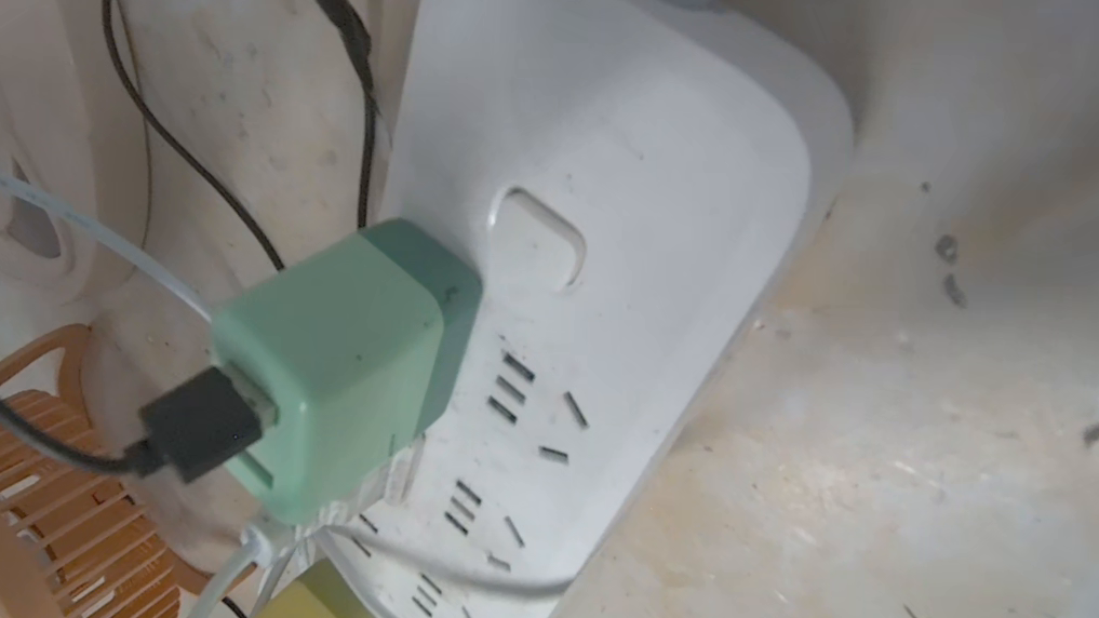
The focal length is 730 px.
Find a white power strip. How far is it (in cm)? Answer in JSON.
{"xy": [622, 142], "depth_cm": 10.9}
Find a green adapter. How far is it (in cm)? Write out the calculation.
Location: (342, 340)
Edge pixels: (262, 416), (481, 286)
Apparent size = sqrt((481 - 262)**2 + (416 - 286)**2) = 255 px
Physical size ~ 4.5 cm
Distance from the camera = focal length * physical size / apparent size = 730 * 4.5 / 255 = 12.9 cm
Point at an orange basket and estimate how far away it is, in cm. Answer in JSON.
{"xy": [47, 565], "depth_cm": 27.6}
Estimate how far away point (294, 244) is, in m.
0.22
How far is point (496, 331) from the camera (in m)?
0.14
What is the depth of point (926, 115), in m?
0.11
